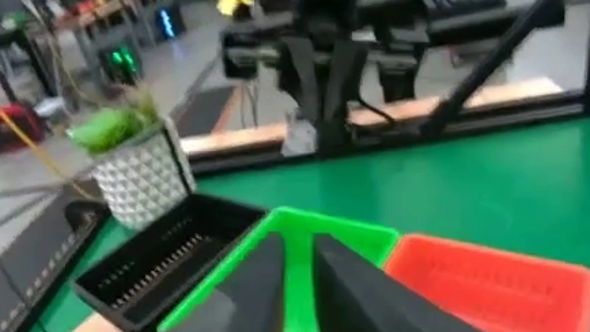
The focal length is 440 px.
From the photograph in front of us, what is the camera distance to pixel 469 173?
59.8cm

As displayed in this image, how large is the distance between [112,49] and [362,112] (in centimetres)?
473.9

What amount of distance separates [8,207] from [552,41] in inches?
128.19

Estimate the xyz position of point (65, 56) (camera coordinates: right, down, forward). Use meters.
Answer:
(-2.527, -1.208, 4.677)

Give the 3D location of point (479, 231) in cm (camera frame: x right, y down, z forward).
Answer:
(20.0, 7.3, 49.5)

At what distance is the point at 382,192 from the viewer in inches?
23.67

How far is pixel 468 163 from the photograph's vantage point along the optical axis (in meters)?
0.62

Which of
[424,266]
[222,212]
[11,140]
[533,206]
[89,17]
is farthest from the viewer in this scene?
[89,17]

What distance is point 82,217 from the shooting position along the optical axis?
27.69 inches

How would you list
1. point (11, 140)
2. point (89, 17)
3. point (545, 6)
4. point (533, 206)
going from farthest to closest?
1. point (89, 17)
2. point (11, 140)
3. point (545, 6)
4. point (533, 206)

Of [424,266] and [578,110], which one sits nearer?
[424,266]

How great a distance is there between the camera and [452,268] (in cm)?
31.9

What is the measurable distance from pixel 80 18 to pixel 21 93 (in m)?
1.05

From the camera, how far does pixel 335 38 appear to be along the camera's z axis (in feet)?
1.31

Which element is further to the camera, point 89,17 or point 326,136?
point 89,17

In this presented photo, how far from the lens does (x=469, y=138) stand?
2.215 feet

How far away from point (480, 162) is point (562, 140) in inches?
4.36

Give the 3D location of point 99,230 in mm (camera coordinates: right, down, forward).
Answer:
(-306, 101, 661)

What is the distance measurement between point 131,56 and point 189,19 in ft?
2.61

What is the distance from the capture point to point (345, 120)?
27.66 inches

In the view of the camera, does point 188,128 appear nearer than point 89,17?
Yes

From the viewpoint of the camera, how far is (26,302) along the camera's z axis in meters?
0.52

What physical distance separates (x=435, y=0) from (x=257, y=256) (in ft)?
3.50
